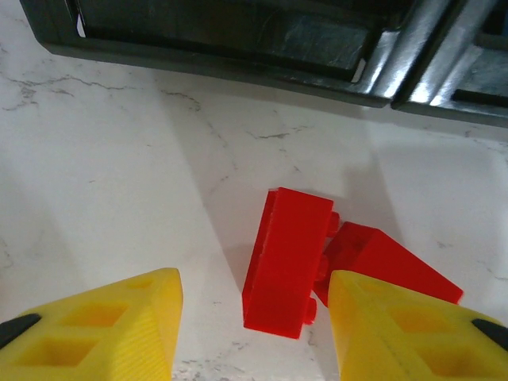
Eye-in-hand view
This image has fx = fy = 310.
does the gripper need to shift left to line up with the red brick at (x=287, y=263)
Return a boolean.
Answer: False
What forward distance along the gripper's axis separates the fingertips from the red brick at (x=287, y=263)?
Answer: 0.9 centimeters
